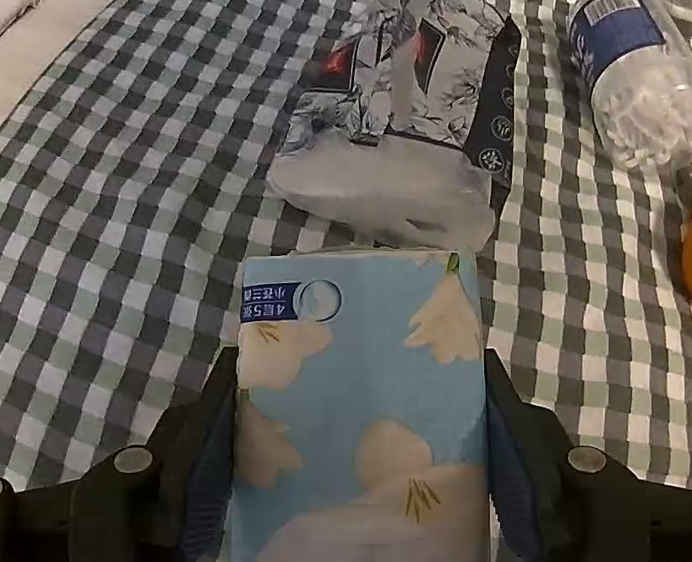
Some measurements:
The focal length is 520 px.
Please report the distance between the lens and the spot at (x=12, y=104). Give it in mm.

222

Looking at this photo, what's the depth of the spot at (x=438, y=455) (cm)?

9.4

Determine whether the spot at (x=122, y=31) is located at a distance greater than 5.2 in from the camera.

Yep.

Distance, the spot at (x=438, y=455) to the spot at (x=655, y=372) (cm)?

12.3

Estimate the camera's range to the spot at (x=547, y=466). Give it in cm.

7.7

